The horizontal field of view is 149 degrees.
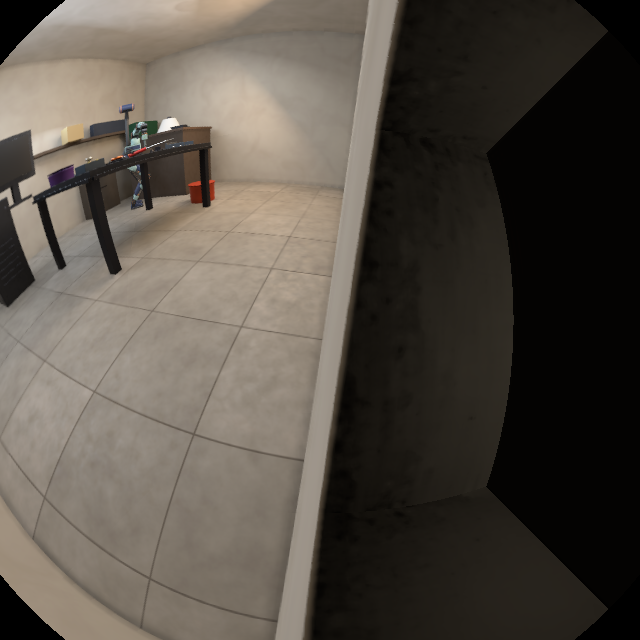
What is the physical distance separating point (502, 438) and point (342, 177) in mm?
3915

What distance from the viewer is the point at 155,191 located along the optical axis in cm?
272.2

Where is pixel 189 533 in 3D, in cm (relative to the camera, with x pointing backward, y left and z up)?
(-41.1, 34.5, -56.5)

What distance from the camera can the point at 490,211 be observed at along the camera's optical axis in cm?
6.5

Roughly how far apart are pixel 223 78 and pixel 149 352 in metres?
4.12

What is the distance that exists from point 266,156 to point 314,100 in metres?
1.15

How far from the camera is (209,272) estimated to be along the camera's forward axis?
1.31m

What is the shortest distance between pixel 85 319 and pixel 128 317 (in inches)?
13.02

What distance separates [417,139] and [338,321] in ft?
0.65

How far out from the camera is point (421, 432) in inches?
3.88

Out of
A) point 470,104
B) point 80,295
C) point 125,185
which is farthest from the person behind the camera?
point 125,185

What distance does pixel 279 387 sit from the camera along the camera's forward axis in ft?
2.68

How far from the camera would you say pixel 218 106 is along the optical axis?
2567mm

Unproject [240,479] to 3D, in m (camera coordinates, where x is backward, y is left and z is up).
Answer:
(-0.563, 0.222, -0.445)

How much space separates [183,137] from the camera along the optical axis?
2.23 metres

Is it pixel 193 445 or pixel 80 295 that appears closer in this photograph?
pixel 193 445

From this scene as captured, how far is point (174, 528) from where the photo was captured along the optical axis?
40.9 cm

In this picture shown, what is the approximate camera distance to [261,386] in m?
0.81

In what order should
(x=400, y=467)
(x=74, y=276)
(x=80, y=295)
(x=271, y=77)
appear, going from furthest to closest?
(x=271, y=77)
(x=74, y=276)
(x=80, y=295)
(x=400, y=467)

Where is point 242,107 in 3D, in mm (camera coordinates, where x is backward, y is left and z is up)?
(-2602, 1166, 3196)

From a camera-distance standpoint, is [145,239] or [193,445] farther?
[145,239]

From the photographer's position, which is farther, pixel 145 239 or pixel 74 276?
pixel 145 239

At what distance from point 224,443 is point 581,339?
0.79m
